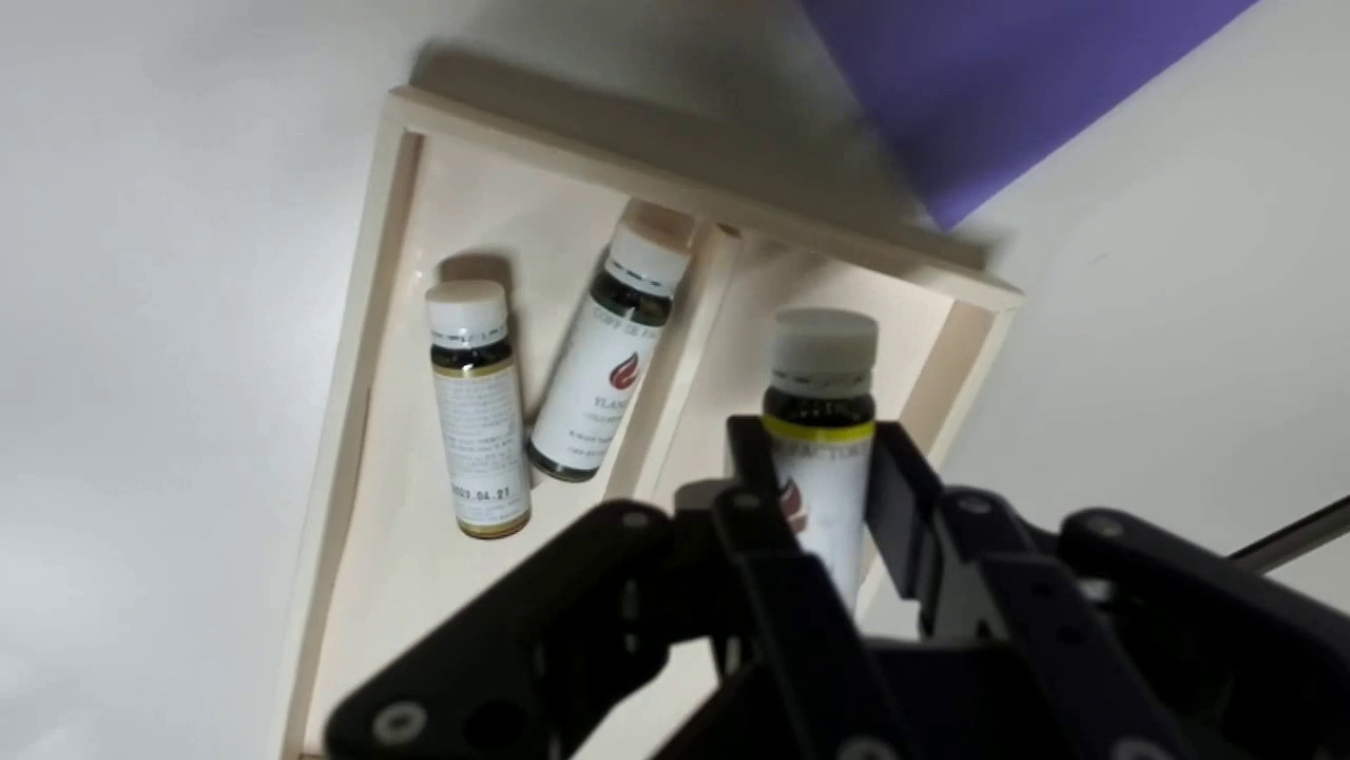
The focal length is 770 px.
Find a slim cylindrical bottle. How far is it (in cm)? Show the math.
Position in the image: (625, 309)
Opposite edges: (572, 325), (649, 359)
Size in pixels = sqrt((649 - 572)^2 + (359 - 325)^2) = 84 px
Actual size ≈ 2.4 cm
Distance = focal length * actual size / size in pixels = 770 * 2.4 / 84 = 22.0 cm
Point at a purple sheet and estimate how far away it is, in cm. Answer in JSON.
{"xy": [982, 77], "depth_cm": 22.0}
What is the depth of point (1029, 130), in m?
0.228
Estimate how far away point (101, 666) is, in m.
0.271
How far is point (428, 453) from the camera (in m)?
0.248
